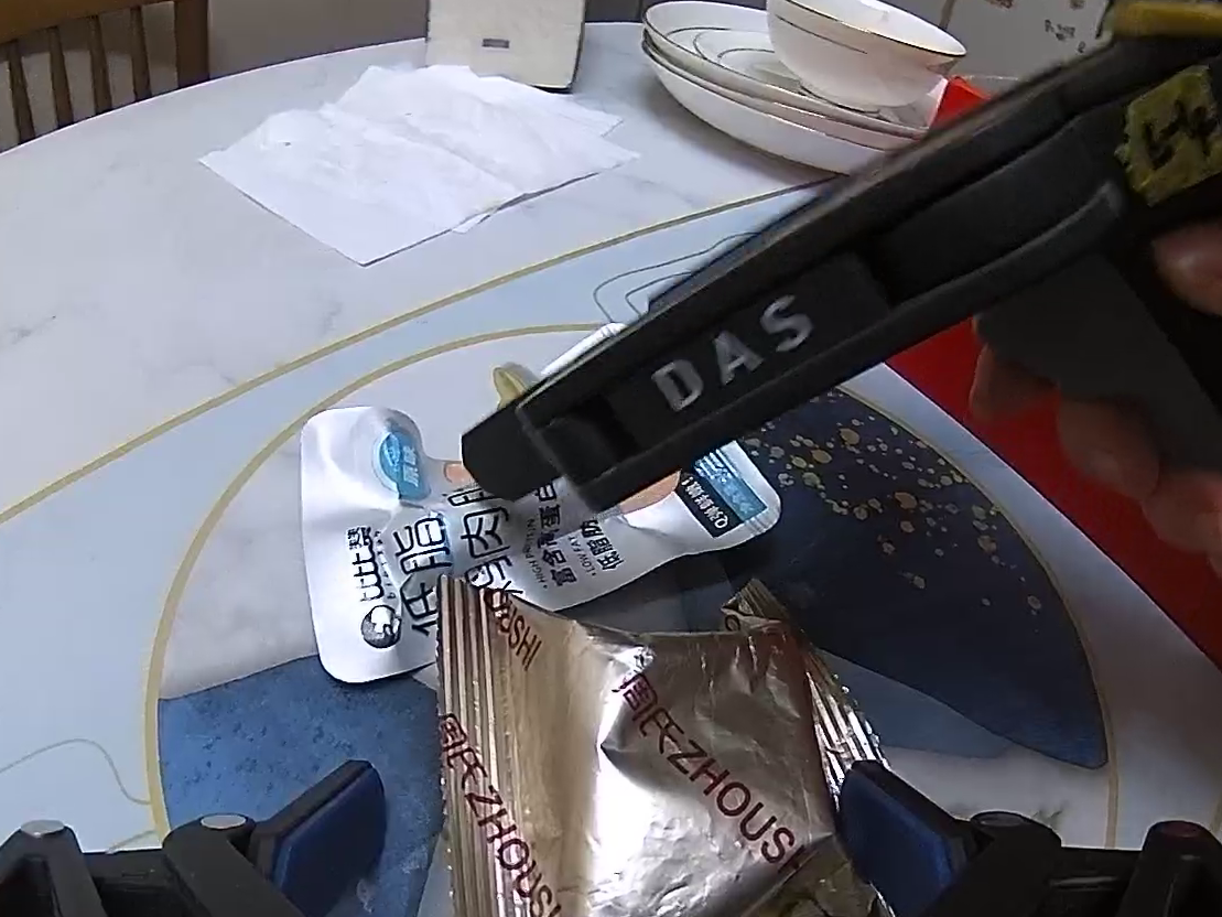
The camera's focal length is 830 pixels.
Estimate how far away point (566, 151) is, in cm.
35.3
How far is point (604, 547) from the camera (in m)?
0.196
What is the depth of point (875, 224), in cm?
8.5
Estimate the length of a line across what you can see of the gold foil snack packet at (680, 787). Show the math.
Real size: about 6.3 cm
Endpoints: (444, 797), (838, 781)
Apparent size = sqrt((838 - 444)^2 + (797 - 781)^2) = 394 px
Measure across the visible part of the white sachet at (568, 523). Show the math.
Real size: about 12.4 cm
Endpoints: (302, 550), (780, 502)
Apparent size = sqrt((780 - 302)^2 + (550 - 502)^2) = 480 px
